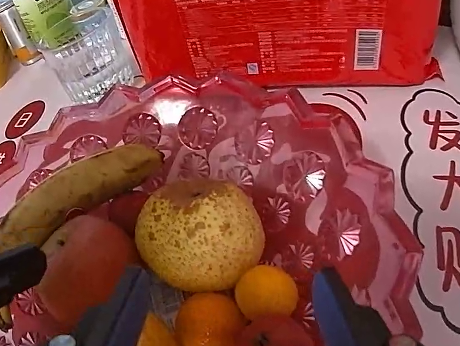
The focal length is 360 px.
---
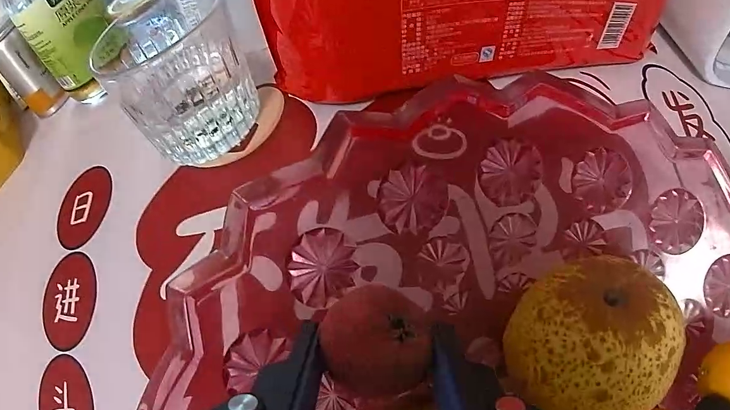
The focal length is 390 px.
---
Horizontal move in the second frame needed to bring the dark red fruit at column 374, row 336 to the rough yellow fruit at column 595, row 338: right.
